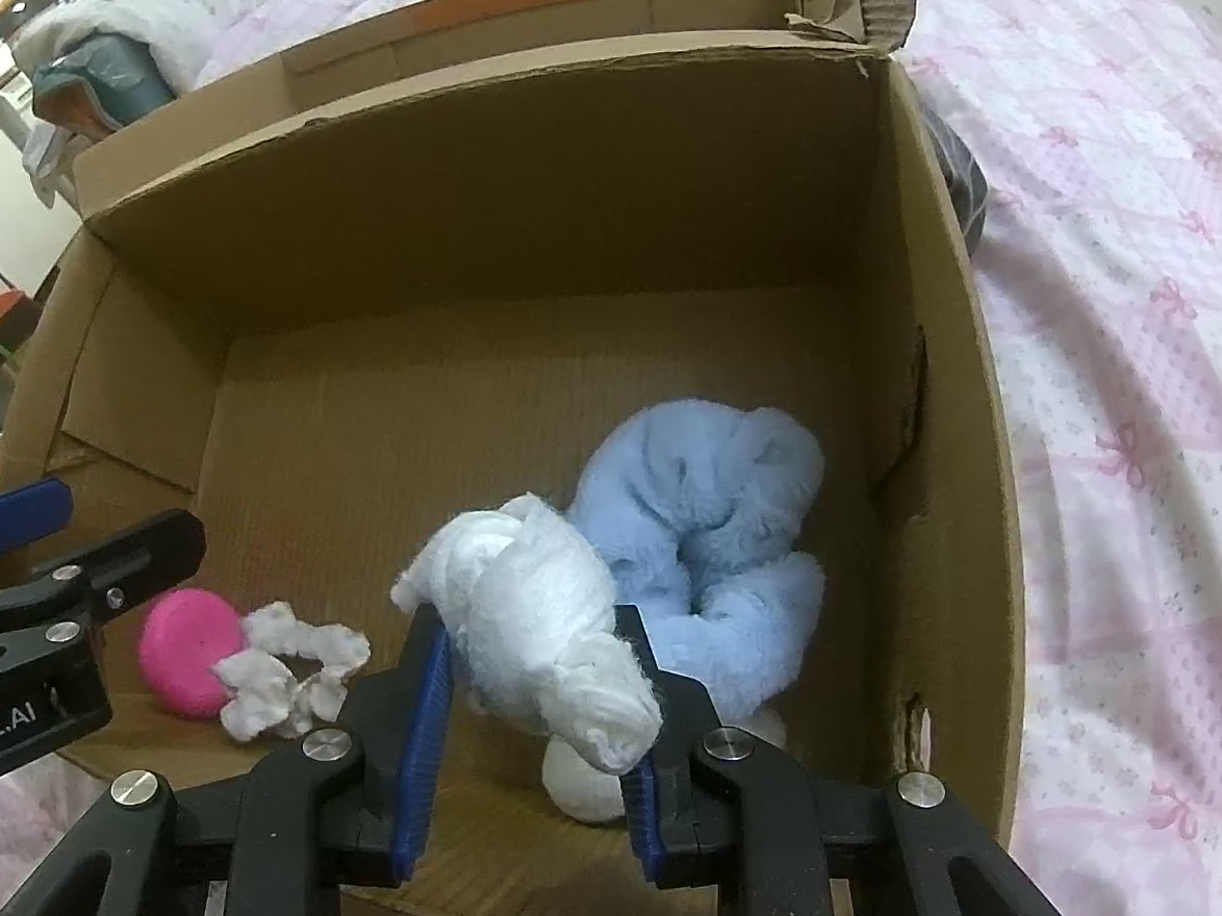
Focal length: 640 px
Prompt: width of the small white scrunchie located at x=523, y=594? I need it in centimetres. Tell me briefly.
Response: The real-world width of the small white scrunchie located at x=523, y=594 is close to 3.0 centimeters.

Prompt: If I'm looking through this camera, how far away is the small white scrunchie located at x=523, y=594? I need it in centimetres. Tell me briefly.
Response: The small white scrunchie located at x=523, y=594 appears at a camera distance of 10.2 centimeters.

